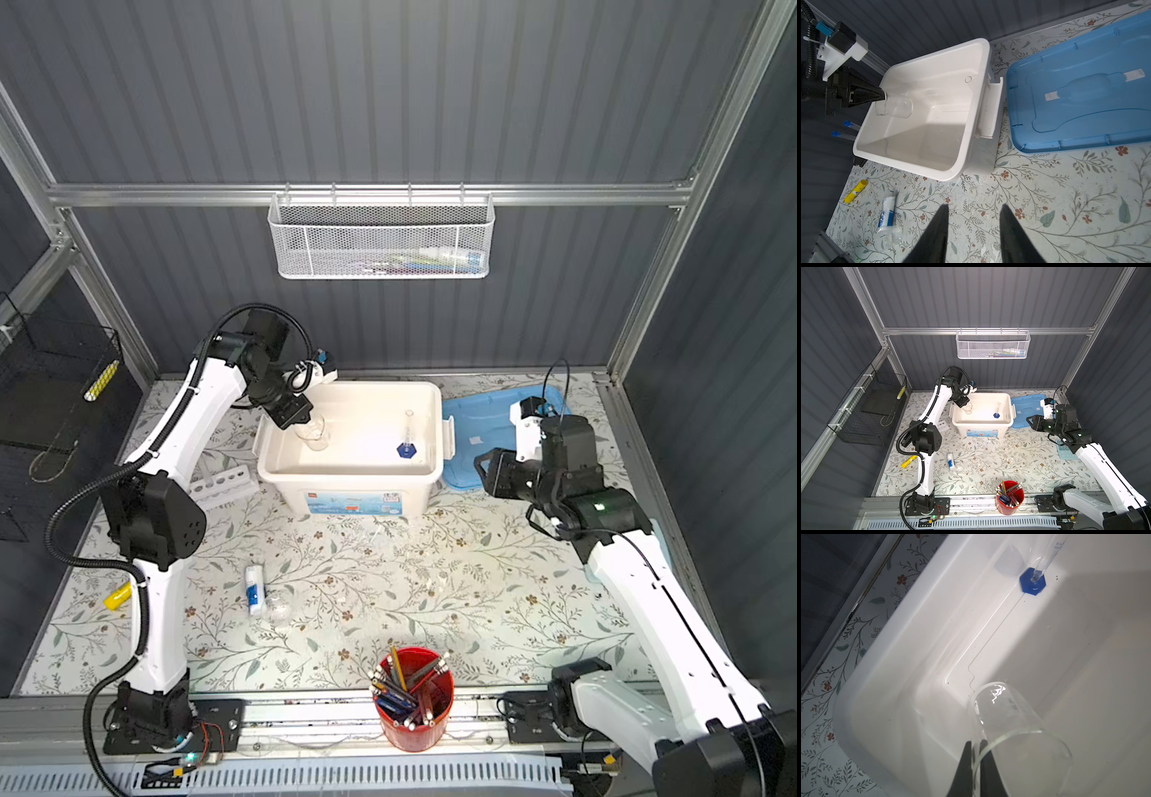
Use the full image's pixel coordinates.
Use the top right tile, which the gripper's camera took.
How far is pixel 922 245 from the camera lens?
6.3 centimetres

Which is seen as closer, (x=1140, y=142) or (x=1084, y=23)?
(x=1140, y=142)

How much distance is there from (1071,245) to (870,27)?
87.7 centimetres

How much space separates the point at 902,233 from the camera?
16.14 inches

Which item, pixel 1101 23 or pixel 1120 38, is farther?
pixel 1101 23

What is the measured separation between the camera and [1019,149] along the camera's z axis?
1.077 ft

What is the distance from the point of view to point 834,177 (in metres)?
0.638

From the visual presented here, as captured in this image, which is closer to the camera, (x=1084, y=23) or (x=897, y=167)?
(x=897, y=167)

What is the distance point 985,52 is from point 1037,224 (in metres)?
0.301

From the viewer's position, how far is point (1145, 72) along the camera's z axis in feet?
0.885

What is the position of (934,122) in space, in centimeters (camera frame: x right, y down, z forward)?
(-14.2, -2.9, 49.6)

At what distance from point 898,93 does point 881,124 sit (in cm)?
9.5

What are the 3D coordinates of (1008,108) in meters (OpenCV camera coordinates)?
(0.084, -0.057, 0.377)

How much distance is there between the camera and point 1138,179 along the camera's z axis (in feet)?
0.770

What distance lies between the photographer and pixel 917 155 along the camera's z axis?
1.552 ft

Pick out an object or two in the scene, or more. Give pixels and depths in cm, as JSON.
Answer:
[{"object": "table", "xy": [1067, 193], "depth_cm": 27.0}]

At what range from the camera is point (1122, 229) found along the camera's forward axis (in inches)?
8.91

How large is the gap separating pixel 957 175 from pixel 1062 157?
0.220 m
